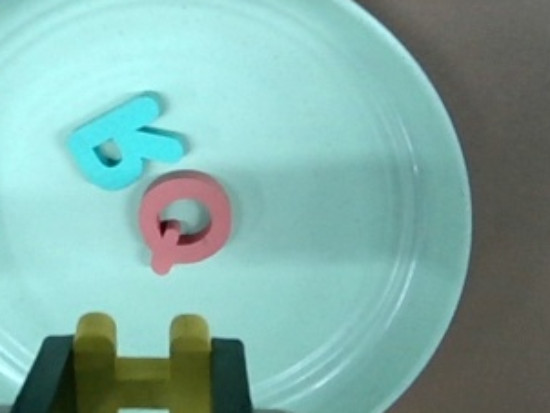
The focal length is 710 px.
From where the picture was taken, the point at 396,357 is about 264 mm away.
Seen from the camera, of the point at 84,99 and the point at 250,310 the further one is the point at 250,310.
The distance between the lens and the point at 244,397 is 138 mm.
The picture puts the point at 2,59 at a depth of 217 mm.
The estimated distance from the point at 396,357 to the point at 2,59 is 171 mm.
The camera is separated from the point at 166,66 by 228 mm.
